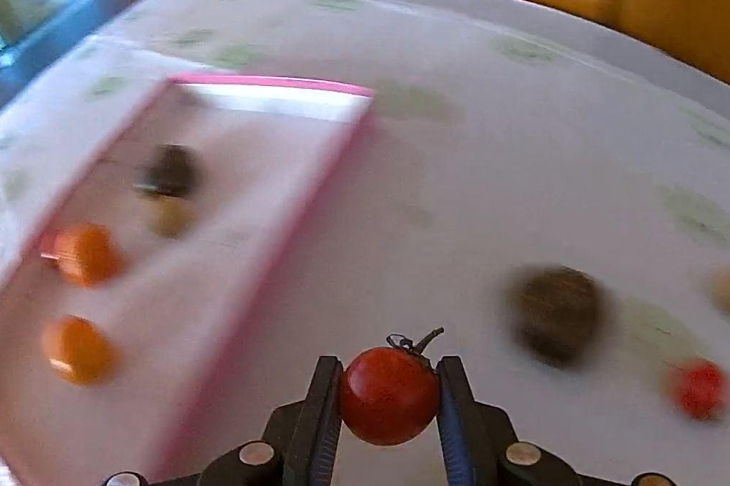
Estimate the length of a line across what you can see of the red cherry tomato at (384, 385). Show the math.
Real span ~ 2.4 cm
Edges: (341, 384), (439, 388)
Span in pixels = sqrt((439 - 341)**2 + (388 - 384)**2) = 98 px
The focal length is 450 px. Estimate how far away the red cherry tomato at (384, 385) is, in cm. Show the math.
Distance from the camera = focal length * real span / span in pixels = 450 * 2.4 / 98 = 11.0 cm
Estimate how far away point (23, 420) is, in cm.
19.1
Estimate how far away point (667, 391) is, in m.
0.179
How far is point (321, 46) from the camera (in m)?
0.363
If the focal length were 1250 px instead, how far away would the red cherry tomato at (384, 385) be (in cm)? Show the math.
Distance from the camera = focal length * real span / span in pixels = 1250 * 2.4 / 98 = 30.6 cm
